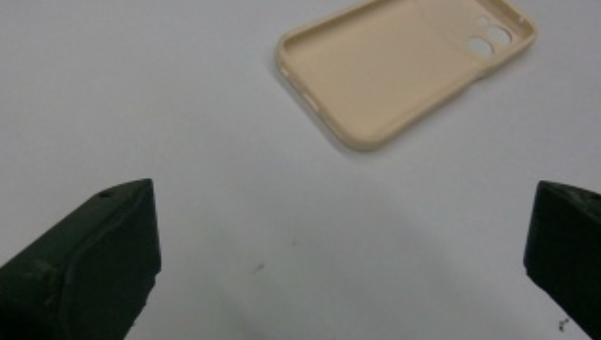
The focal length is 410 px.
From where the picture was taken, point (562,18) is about 294 mm away.
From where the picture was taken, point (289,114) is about 214 mm away.
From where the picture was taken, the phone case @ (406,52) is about 249 mm away.
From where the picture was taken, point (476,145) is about 226 mm away.
